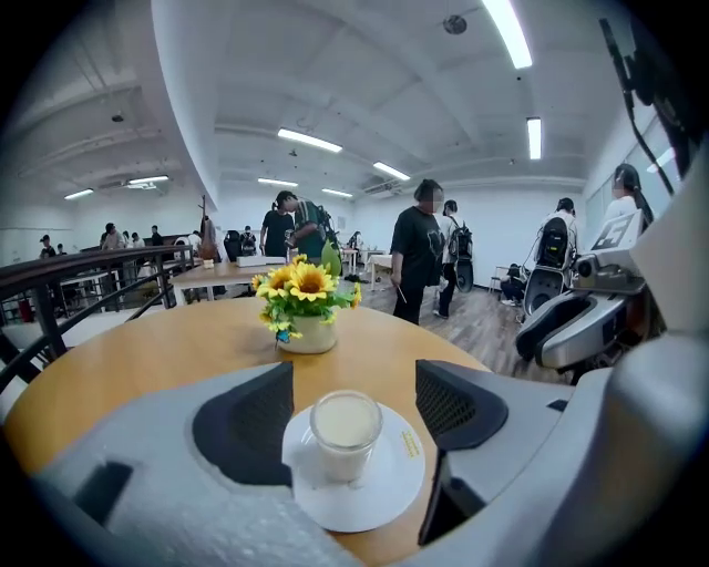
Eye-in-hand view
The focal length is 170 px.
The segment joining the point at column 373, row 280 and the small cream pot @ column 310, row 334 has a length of 3.4 metres.
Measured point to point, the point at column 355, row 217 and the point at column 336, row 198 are 1.1 metres apart.
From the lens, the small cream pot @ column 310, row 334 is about 0.3 metres away.
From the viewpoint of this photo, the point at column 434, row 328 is 2.0 metres away.
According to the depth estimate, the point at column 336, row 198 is 6.0 metres from the camera.
